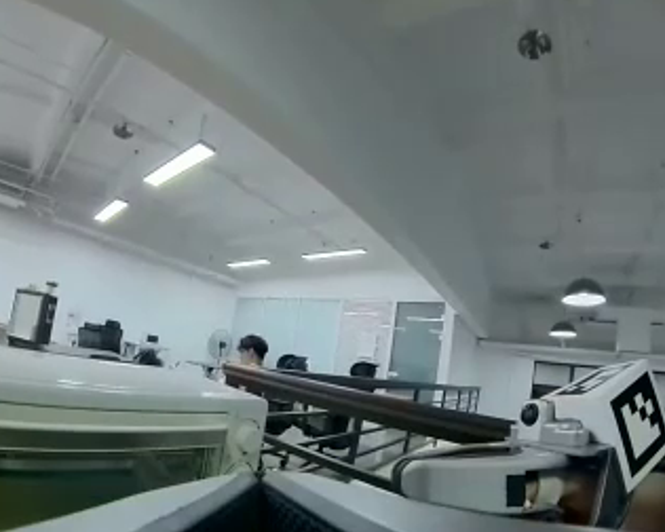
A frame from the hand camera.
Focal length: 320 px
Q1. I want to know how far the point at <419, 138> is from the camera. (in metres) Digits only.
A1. 2.69

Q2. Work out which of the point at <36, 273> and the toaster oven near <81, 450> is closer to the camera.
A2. toaster oven near <81, 450>

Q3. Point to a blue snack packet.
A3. Not in the image

